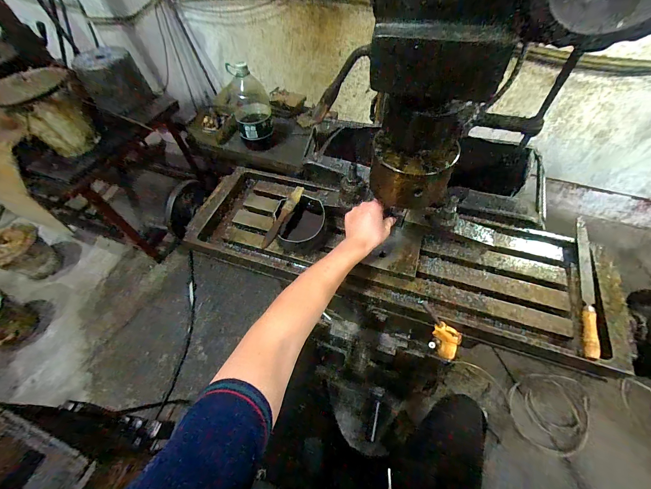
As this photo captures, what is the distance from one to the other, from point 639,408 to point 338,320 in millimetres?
1378

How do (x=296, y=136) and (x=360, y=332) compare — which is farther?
(x=296, y=136)

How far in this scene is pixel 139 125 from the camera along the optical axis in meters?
1.25

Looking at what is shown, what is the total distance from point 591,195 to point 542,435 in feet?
4.21

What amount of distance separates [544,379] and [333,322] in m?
1.05

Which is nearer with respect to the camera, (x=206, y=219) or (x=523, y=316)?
(x=523, y=316)

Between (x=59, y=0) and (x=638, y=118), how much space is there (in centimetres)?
328.7

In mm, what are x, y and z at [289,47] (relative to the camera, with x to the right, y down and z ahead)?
(-199, -1095, 1532)

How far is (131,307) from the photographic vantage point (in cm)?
133.8

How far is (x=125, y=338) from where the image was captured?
4.460ft

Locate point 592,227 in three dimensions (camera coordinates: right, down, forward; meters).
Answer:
(1.624, -0.105, 1.675)

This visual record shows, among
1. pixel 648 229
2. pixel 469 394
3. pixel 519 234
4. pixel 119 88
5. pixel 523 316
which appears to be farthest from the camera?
pixel 648 229

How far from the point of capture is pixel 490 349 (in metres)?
1.16

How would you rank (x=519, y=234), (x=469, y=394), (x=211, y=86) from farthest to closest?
(x=211, y=86) → (x=469, y=394) → (x=519, y=234)

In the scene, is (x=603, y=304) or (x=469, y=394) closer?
(x=603, y=304)

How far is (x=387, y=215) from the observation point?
0.52 m

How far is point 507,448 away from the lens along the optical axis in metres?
1.06

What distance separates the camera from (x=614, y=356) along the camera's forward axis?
0.42m

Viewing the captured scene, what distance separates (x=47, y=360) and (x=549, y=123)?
8.545ft

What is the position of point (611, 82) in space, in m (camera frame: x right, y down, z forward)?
(1.196, -0.678, 1.154)

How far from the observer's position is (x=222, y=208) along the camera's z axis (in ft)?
2.12

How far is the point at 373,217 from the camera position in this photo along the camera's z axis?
1.537ft

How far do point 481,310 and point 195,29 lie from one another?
2.20 metres
